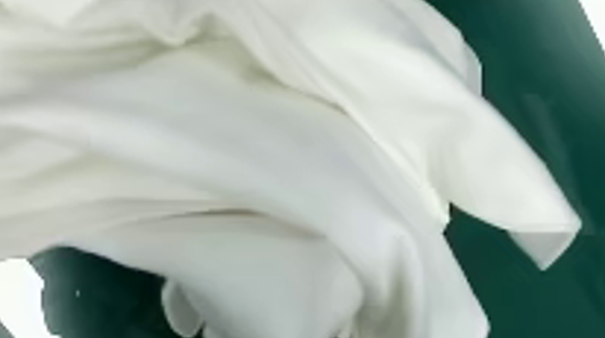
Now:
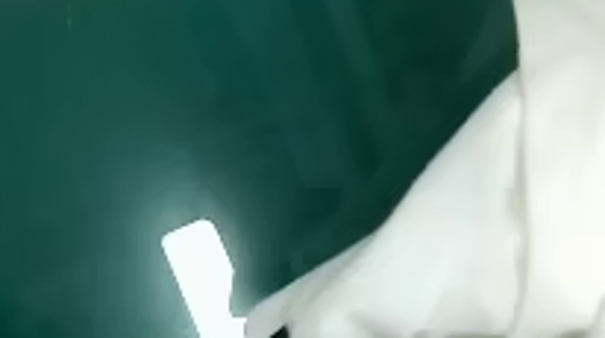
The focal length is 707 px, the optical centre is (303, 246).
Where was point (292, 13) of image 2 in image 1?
out of view
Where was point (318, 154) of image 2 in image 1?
out of view
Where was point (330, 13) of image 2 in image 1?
out of view
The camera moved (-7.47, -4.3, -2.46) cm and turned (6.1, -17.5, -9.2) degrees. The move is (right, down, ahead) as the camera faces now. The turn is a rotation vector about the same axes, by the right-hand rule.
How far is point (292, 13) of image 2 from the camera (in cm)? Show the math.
In image 1: out of view, so can't triangulate
Depth by eye ≈ 29.8 cm
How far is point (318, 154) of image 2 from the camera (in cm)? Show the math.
In image 1: out of view, so can't triangulate
Depth by eye ≈ 29.4 cm
